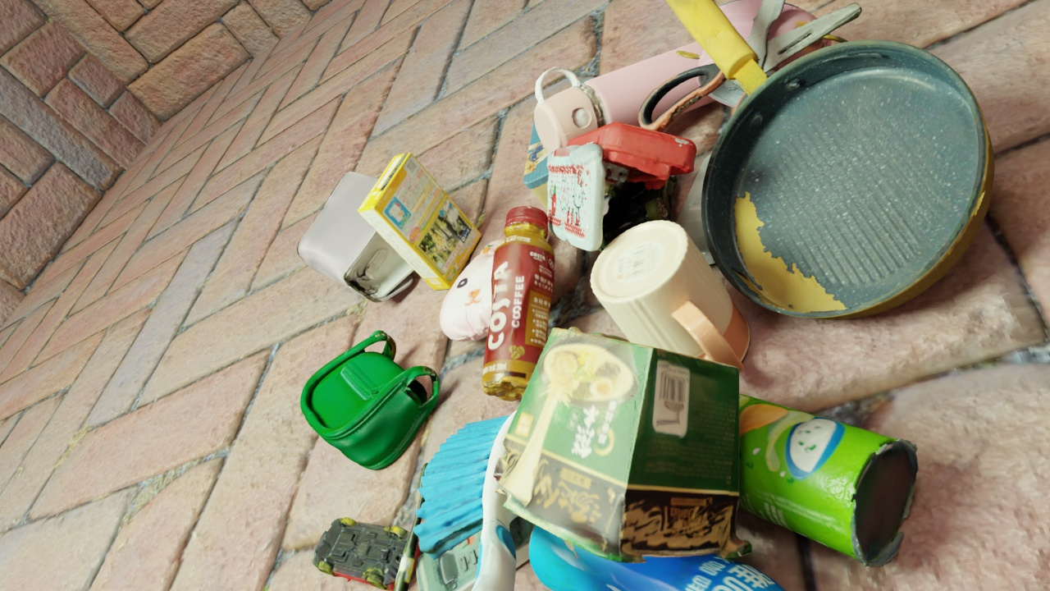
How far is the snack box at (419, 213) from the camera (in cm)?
85.6
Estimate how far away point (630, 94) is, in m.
0.736
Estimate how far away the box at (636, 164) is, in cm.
64.6
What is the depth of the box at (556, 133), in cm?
86.3
